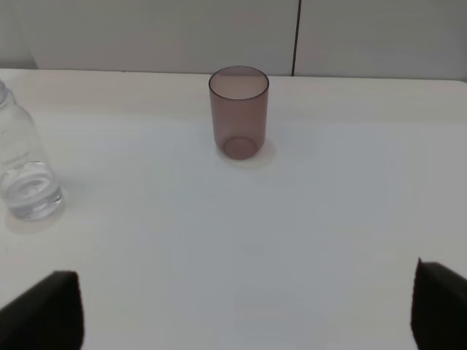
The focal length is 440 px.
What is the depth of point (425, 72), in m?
0.692
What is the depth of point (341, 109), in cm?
63.6
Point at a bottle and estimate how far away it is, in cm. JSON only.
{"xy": [22, 168], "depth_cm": 45.1}
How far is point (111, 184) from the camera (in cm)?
52.5
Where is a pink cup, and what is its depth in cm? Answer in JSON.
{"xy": [238, 111], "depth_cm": 50.0}
